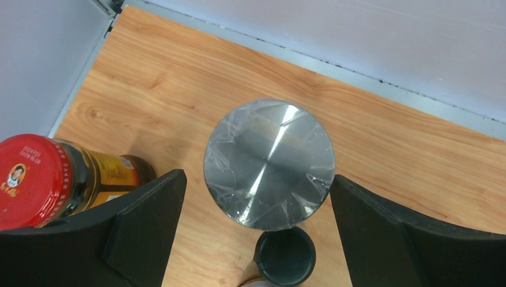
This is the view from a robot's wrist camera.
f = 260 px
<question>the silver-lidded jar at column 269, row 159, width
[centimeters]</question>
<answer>about 6.7 centimetres</answer>
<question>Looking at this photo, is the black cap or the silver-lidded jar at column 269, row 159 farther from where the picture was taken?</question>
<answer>the black cap</answer>
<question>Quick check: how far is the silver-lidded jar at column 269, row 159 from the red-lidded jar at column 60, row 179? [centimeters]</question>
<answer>about 14.3 centimetres</answer>
